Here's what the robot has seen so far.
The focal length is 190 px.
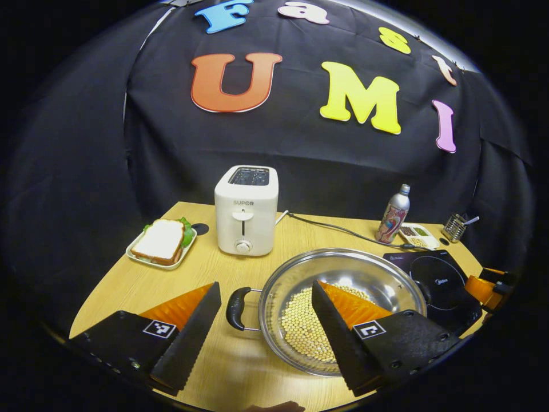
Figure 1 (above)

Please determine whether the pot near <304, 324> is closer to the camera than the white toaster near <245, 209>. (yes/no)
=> yes
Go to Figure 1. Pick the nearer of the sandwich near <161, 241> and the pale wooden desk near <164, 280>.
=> the pale wooden desk
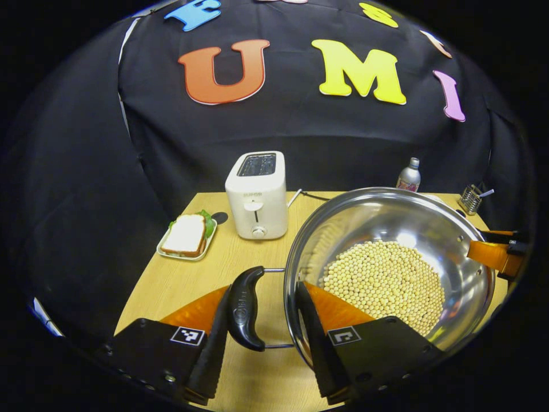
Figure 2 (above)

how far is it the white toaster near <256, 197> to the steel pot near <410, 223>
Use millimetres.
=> 262 millimetres
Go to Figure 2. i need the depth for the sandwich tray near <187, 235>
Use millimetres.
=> 376 millimetres
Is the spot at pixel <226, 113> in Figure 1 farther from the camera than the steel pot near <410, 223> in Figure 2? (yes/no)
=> yes
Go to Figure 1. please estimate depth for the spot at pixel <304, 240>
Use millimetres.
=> 444 millimetres
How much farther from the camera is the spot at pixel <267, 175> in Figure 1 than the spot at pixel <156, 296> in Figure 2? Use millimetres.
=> 140 millimetres
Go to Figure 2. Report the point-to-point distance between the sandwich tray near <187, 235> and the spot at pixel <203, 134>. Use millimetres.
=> 391 millimetres
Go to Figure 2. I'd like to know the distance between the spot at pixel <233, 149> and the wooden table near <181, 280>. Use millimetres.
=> 477 millimetres
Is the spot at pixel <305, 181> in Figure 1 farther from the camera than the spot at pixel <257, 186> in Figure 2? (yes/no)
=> yes
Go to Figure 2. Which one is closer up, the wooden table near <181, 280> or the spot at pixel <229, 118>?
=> the wooden table near <181, 280>
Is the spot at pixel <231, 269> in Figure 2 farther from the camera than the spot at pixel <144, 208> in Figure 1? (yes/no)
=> no
